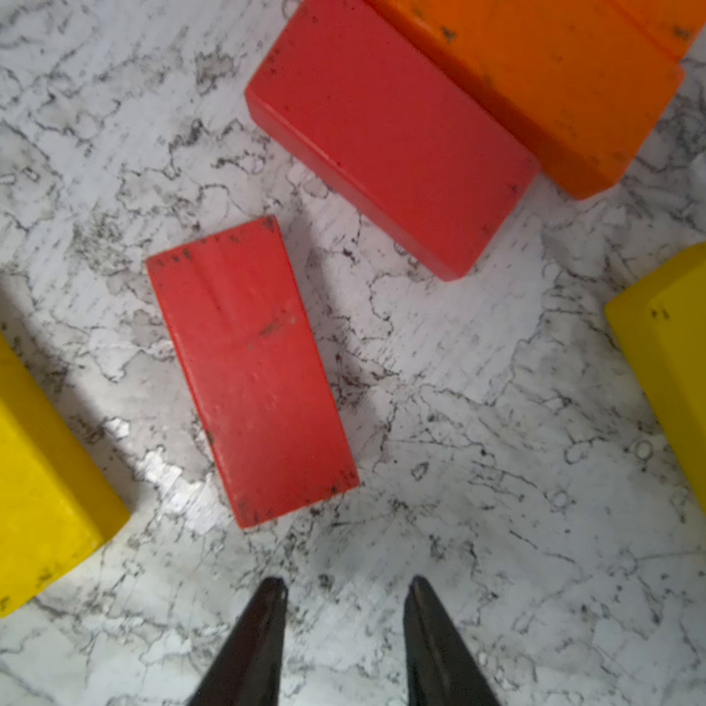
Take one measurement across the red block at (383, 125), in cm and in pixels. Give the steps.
Actual span ≈ 5.9 cm
Opposite edges: (280, 36), (499, 225)
Span in pixels = √((499 - 280)² + (225 - 36)²) = 289 px
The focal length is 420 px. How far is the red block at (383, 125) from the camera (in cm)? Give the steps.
Depth = focal length × actual span / span in pixels = 420 × 5.9 / 289 = 8.6 cm
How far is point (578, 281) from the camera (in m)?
0.11
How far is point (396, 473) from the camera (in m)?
0.11
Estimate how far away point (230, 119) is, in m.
0.10
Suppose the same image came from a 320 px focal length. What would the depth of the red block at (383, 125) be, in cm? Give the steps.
Depth = focal length × actual span / span in pixels = 320 × 5.9 / 289 = 6.5 cm
